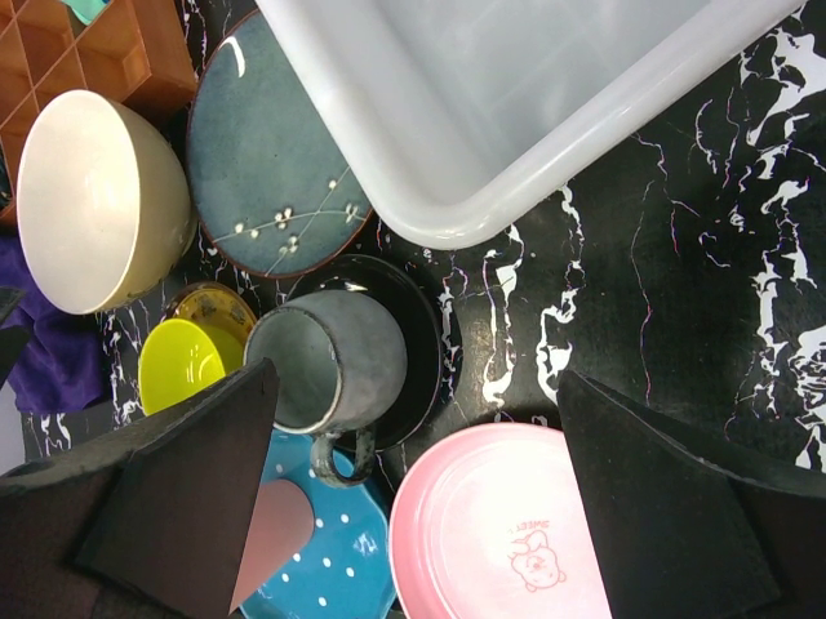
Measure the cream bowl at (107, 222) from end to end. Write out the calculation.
Actual size ≈ 17.4 cm
Edges: (74, 90), (125, 302)
Apparent size = √((125 − 74)² + (302 − 90)²) = 218 px
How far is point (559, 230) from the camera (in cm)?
31.8
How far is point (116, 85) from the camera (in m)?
0.50
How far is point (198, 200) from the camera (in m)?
0.44
